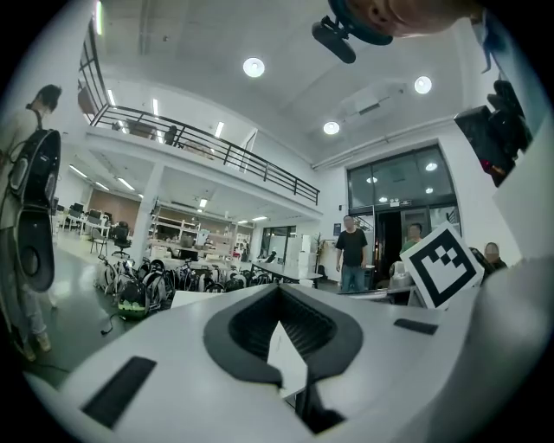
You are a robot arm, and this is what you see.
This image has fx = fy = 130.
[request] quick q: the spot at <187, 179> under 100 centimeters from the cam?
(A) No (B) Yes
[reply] A
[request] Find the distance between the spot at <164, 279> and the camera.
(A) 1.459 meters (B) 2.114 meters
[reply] A
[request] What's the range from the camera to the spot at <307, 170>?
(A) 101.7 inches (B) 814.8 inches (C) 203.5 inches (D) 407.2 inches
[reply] C
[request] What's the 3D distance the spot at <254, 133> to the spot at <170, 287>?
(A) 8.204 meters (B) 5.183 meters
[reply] B
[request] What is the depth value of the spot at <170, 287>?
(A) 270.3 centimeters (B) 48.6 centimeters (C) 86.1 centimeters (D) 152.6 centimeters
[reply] D
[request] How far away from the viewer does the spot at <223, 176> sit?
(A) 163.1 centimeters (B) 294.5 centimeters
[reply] B
